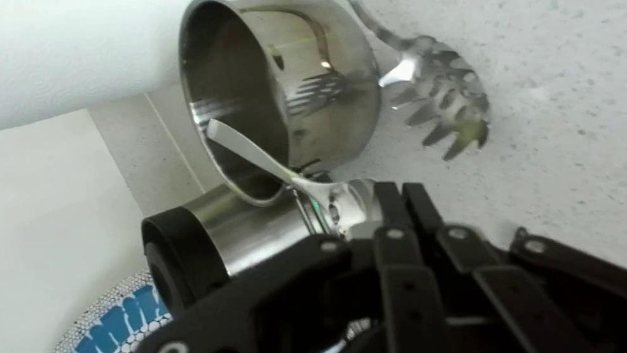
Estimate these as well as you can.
Please compute the straight-line distance between the pot located at <341, 118> and the surface at <465, 142>. Approx. 9.8 centimetres
am i right that the pot located at <341, 118> is further from camera than the surface at <53, 104> No
Between the surface at <445, 236> and the surface at <465, 142>, what's closest to the camera? The surface at <445, 236>
For this photo, is the surface at <425, 161> or the surface at <256, 348> closer to the camera? The surface at <256, 348>
Give me the range from the camera to the surface at <227, 123>. Approx. 44.0 centimetres
Find the distance between the surface at <308, 109> and the camera. Approx. 33.2 centimetres
